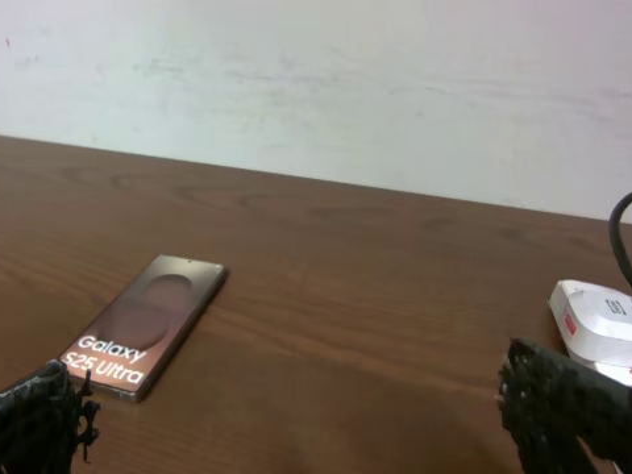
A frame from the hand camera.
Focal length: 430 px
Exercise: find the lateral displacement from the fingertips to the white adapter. Right 23.0cm.
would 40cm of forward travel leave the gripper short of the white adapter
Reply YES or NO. NO.
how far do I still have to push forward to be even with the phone About 18.8cm.
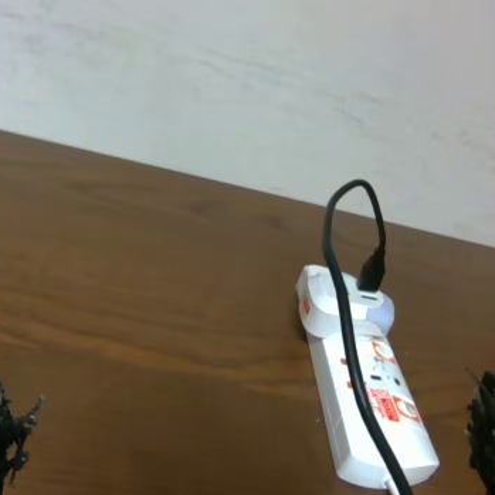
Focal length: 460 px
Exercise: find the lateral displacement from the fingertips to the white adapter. Right 7.3cm.
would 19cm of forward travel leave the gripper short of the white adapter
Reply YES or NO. NO.
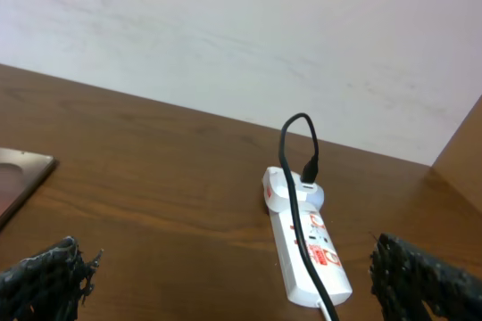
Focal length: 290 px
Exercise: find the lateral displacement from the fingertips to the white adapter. Right 7.7cm.
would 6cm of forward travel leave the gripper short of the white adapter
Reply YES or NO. YES.
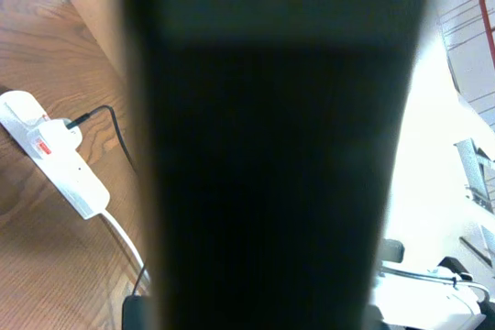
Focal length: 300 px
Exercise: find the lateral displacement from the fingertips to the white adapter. Left 26.4cm.
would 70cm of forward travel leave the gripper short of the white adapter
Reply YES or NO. NO.
